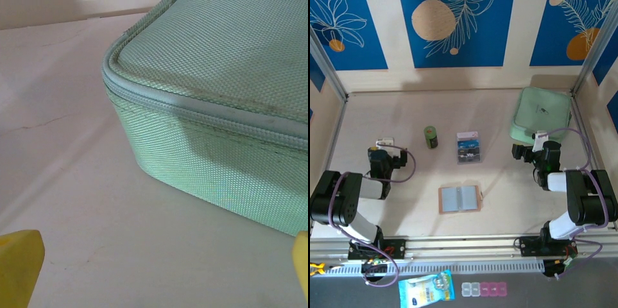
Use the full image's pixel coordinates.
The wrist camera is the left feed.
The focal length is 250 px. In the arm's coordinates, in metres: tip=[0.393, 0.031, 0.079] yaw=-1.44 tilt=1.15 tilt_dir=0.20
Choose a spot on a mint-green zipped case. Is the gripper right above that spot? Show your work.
Mint-green zipped case: pixel (249, 84)
Going straight down, the gripper lands at: (185, 282)
Offset right in the picture ≈ 0.039 m
Offset up in the picture ≈ 0.058 m
Picture right, in the arm's axes = (cos(yaw), sin(yaw)) = (cos(-1.44), sin(-1.44)) = (0.130, -0.991)
Picture up, in the arm's axes = (-sin(yaw), cos(yaw)) = (0.991, 0.130)
Move = offset right × picture right + offset up × picture up = 0.039 × (0.130, -0.991) + 0.058 × (0.991, 0.130) = (0.063, -0.031) m
Goal = tip + move = (0.393, 0.031) + (0.063, -0.031) = (0.456, 0.000) m
Length of the move = √(0.063² + (-0.031)²) = 0.070 m
Lined up (within 0.02 m)? 0.070 ≥ 0.02, so no
